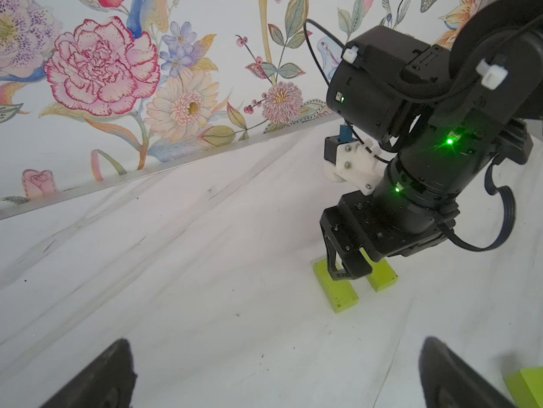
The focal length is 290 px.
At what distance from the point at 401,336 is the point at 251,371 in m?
0.171

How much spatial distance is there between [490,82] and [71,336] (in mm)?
447

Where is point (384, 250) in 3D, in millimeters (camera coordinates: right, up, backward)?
(96, -37, -250)

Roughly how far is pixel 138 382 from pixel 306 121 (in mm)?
517

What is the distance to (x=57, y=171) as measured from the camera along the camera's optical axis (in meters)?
0.501

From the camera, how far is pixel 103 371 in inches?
3.27

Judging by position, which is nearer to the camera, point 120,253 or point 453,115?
point 453,115

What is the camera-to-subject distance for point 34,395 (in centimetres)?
31.6

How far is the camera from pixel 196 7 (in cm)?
42.9

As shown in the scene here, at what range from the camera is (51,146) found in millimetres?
472

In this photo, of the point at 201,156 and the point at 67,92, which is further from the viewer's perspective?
the point at 201,156

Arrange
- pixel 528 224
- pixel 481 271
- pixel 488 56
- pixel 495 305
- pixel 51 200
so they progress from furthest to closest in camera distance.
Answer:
1. pixel 51 200
2. pixel 528 224
3. pixel 481 271
4. pixel 495 305
5. pixel 488 56

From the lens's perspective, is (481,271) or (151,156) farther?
(151,156)

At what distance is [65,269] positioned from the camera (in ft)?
1.331

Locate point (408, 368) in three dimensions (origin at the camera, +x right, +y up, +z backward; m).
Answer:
(0.144, -0.161, -0.314)

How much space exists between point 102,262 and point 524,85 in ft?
1.527

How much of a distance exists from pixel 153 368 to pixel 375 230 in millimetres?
270

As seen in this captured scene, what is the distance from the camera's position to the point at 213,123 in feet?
1.835

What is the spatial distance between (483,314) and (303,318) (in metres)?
0.211

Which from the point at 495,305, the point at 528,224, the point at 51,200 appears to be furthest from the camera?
the point at 51,200

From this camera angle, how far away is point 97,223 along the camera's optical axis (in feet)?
1.487

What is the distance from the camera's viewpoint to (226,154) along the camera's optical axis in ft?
1.776

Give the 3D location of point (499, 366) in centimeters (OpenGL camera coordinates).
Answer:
(24.0, -15.9, -31.2)
